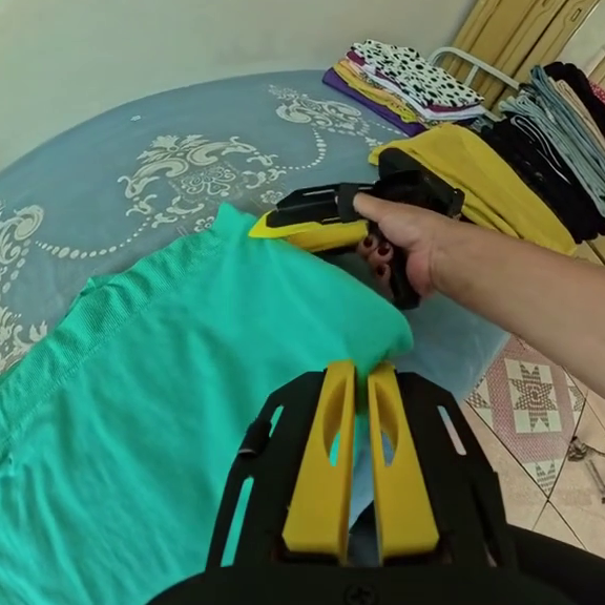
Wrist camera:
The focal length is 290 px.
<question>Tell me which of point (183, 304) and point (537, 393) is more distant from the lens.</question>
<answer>Point (537, 393)</answer>
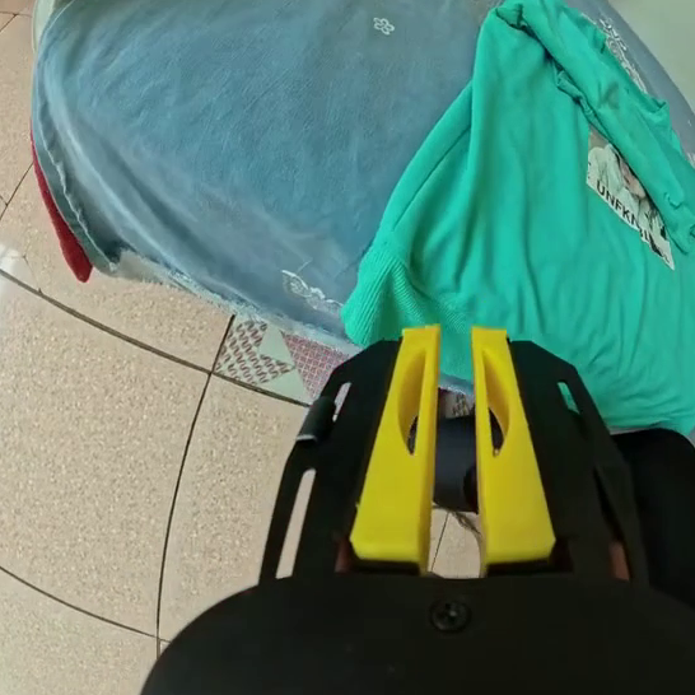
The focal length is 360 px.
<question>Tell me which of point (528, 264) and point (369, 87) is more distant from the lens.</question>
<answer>Point (528, 264)</answer>
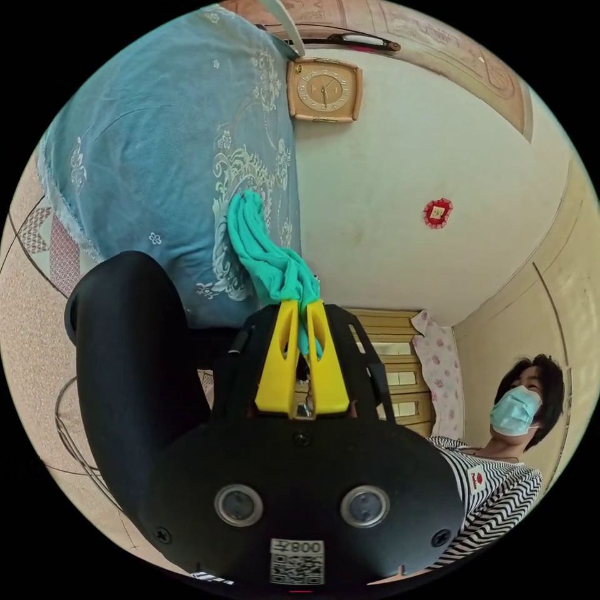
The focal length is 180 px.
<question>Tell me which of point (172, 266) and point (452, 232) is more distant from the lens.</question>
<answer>Point (452, 232)</answer>
